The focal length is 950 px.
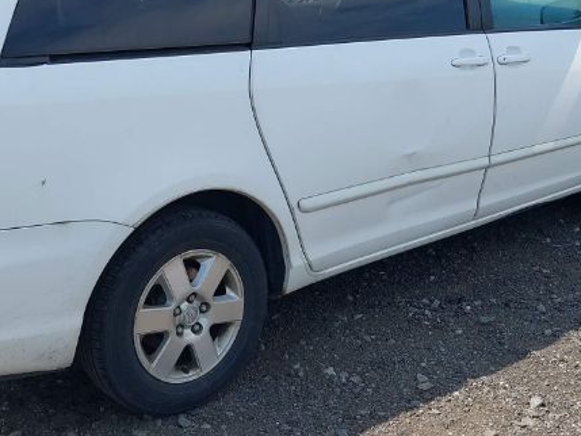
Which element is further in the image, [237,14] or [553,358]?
[553,358]

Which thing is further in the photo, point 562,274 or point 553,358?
point 562,274

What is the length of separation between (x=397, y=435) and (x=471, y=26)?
186cm

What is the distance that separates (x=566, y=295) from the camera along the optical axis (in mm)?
4584

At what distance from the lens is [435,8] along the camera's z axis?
4.13 m

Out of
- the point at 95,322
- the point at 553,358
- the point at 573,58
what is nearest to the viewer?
the point at 95,322

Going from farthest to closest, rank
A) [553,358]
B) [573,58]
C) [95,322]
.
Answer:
[573,58] → [553,358] → [95,322]

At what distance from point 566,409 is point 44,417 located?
1.90 m

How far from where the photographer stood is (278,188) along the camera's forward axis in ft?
11.5

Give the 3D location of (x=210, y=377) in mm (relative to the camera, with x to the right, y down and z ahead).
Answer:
(-292, 576, 3509)

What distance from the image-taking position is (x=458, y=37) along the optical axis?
416 cm

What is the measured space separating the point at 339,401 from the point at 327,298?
935 millimetres

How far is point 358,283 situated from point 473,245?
0.84 metres

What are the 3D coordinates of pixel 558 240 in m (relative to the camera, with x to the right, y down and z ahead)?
(1.45, 0.12, 5.28)

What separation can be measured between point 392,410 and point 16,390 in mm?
1407

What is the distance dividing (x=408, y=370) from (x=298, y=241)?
70 cm

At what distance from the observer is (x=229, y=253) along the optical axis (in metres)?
3.42

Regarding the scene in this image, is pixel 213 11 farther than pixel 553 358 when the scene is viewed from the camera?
No

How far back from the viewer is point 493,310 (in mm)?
4405

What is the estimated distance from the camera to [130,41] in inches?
122

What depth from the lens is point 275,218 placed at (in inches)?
139

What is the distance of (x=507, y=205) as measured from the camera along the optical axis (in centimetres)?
464

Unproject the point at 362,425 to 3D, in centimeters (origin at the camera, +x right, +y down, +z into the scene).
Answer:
(25, 74, 348)
